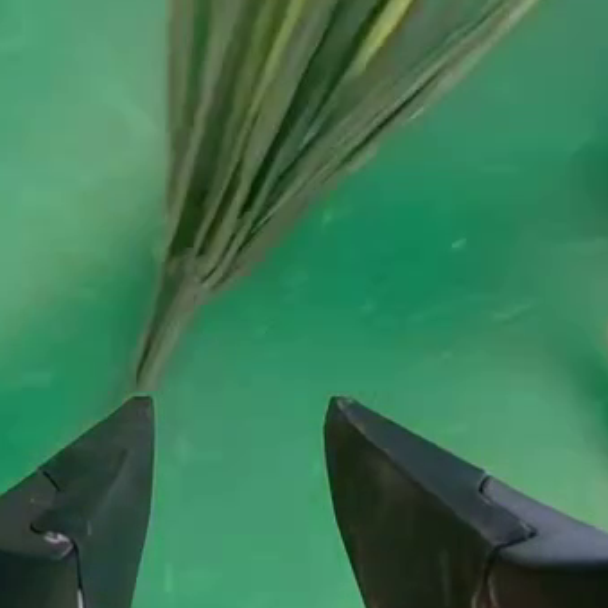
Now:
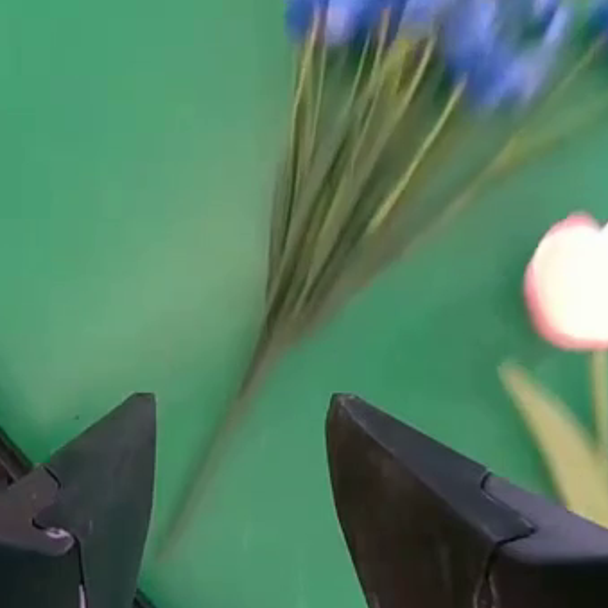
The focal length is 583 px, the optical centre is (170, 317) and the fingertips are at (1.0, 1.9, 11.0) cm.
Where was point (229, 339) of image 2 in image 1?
[111, 273]
